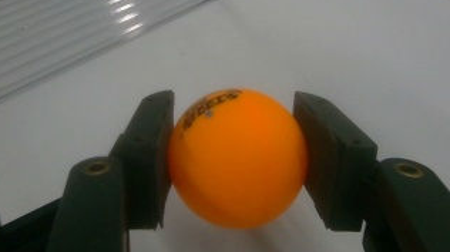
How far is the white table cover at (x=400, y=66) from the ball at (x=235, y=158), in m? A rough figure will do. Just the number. 0.15
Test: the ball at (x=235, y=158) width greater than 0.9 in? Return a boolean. true
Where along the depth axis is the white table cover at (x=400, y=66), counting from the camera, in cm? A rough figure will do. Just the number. 17
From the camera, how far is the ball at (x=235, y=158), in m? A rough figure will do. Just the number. 0.07
